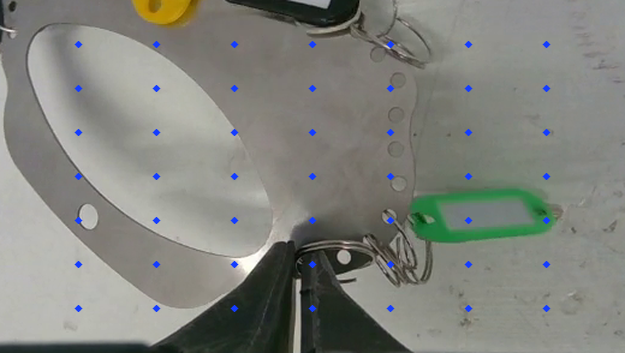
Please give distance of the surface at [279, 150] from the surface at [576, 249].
4.3 inches
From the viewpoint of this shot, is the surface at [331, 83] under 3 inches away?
no
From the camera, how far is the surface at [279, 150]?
6.4 inches
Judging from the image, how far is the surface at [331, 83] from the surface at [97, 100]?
4.4 inches
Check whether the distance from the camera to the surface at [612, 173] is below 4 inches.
no
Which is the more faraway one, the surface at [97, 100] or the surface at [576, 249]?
the surface at [97, 100]
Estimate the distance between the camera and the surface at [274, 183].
6.4 inches
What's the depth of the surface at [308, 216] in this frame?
6.3 inches
